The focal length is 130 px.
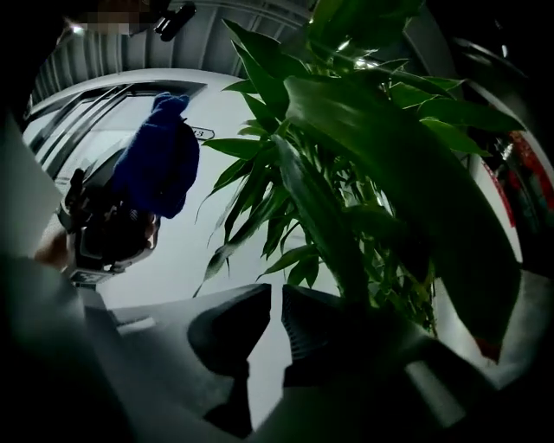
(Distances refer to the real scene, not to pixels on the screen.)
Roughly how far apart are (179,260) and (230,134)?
708 mm

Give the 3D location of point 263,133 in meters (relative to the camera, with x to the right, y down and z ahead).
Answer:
(-0.039, -0.251, 0.331)

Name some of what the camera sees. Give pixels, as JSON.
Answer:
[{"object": "leaf", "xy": [320, 216]}]

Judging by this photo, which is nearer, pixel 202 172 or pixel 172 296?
pixel 172 296

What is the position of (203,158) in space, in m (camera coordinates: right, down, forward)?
(-0.347, -0.295, 0.534)

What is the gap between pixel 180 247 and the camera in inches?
14.82

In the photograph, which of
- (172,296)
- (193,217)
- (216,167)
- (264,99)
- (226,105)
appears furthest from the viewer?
(226,105)

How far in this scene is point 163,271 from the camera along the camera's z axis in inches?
12.82

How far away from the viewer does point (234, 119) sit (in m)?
0.73

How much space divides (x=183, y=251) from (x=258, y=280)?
27.5 centimetres

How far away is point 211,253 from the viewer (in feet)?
1.36

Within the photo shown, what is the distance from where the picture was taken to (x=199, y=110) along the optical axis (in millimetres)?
646

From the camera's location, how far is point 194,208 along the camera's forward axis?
44.3 centimetres

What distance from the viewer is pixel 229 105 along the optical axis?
78.3cm

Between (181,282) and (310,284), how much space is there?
428mm

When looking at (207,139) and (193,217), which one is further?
(207,139)

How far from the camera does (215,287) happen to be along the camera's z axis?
1.238 feet

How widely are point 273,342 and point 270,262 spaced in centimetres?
30.0
